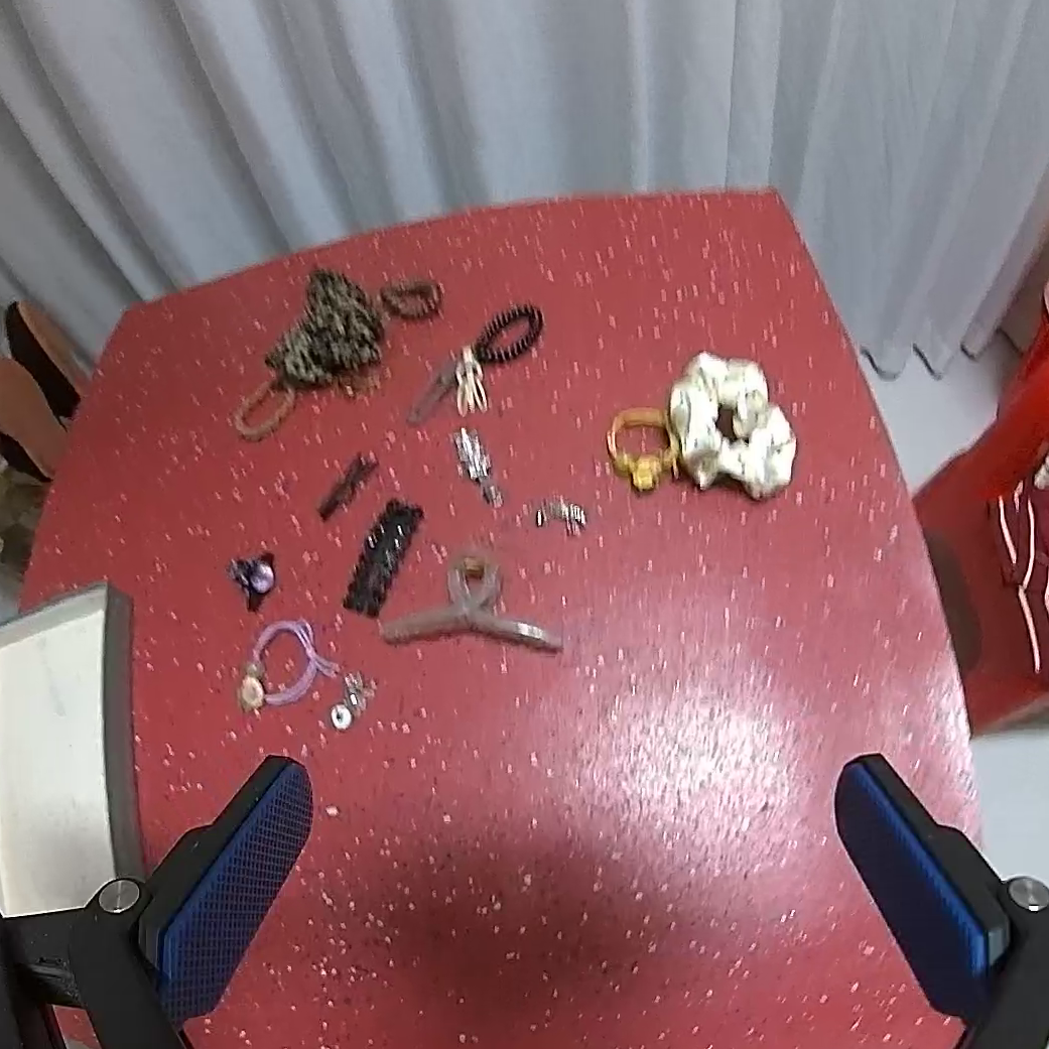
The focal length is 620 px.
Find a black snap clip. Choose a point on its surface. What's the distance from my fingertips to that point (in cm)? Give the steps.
Where the fingertips would meet: at (575, 758), depth ≈ 12.9 cm
Black snap clip: at (384, 554), depth ≈ 39.0 cm
Forward = object depth - fingertip depth = 39.0 - 12.9 = 26.1 cm
Right of the fingertips ≈ -12.2 cm
Down from the fingertips ≈ -5.8 cm
Straight-line distance = √(forward² + right² + down²) = √(26.1² + (-12.2)² + (-5.8)²) = 29.4 cm
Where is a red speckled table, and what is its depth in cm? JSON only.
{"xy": [637, 856], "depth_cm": 31.8}
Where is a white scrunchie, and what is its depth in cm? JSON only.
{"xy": [729, 422], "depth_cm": 38.6}
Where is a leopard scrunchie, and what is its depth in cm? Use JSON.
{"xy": [324, 337], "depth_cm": 43.6}
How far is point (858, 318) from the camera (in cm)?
95.9
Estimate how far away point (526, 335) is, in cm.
45.0
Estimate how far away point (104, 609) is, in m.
0.367
